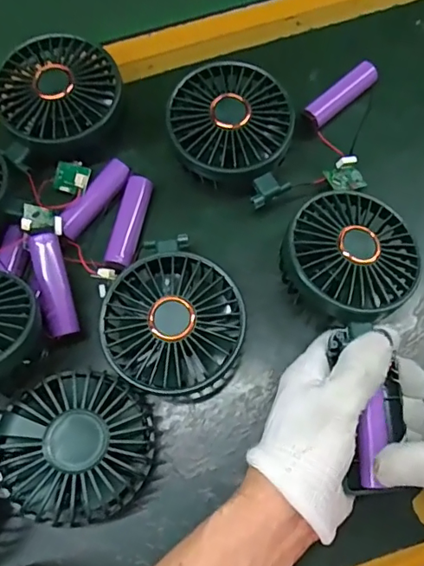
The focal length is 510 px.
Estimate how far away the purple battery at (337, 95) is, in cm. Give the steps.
Edge pixels: (310, 119), (375, 67)
Actual span ~ 6.6 cm
Span in pixels = sqrt((375 - 310)**2 + (119 - 67)**2) = 83 px
Distance = focal length * actual span / span in pixels = 510 * 6.6 / 83 = 40.6 cm
